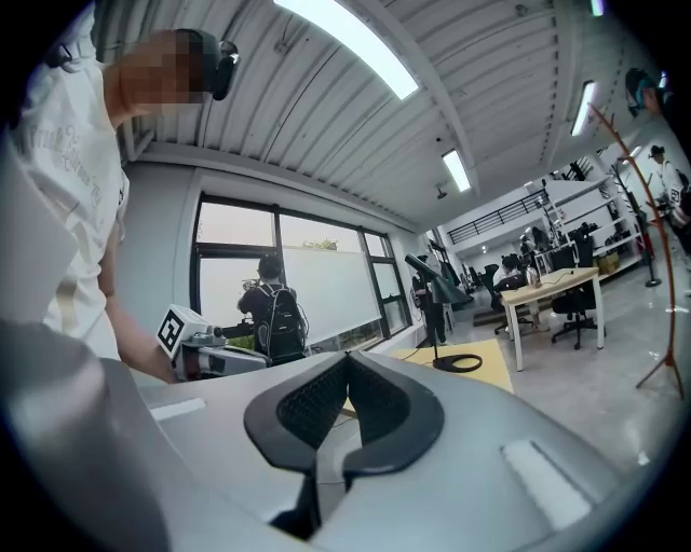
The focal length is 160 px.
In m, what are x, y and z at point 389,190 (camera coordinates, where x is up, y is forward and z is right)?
(1.455, 2.665, 0.709)

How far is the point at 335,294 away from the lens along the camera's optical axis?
2327 mm

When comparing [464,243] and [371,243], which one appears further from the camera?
[464,243]

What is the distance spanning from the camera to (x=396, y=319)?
3213mm

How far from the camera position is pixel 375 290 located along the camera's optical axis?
2883 millimetres

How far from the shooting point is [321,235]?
2499 millimetres

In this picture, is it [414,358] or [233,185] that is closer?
[414,358]

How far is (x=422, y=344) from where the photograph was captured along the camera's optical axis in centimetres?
286.0

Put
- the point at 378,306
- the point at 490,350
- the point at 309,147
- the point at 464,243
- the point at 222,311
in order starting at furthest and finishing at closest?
the point at 464,243 → the point at 378,306 → the point at 309,147 → the point at 222,311 → the point at 490,350

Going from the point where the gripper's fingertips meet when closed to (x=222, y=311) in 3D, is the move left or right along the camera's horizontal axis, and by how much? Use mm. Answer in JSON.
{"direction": "left", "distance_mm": 1208}

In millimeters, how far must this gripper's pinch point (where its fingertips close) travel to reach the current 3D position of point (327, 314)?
2121

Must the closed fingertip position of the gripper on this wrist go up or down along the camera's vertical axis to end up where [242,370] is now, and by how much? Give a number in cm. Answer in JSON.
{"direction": "down", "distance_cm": 8.0}

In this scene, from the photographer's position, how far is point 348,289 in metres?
2.527

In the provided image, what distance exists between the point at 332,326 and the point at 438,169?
3.010 meters

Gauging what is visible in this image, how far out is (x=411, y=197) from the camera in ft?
9.856

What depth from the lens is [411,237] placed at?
13.404 ft

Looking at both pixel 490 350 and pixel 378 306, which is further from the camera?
pixel 378 306

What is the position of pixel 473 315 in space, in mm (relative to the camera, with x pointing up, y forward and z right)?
(-1039, 3298, 2987)

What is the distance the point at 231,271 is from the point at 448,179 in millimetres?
3690

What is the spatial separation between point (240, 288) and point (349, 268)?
5.428ft

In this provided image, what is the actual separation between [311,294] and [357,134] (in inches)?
80.16

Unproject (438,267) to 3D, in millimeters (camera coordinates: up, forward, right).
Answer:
(102, 3520, 2092)

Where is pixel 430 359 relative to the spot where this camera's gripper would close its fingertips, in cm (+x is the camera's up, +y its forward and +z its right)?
(-37.6, 58.8, 40.4)

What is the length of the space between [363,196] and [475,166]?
2.019 meters

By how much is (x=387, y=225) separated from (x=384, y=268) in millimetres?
933

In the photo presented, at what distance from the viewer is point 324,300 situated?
2.177 m

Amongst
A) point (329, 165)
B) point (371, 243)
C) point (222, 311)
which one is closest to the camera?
point (222, 311)
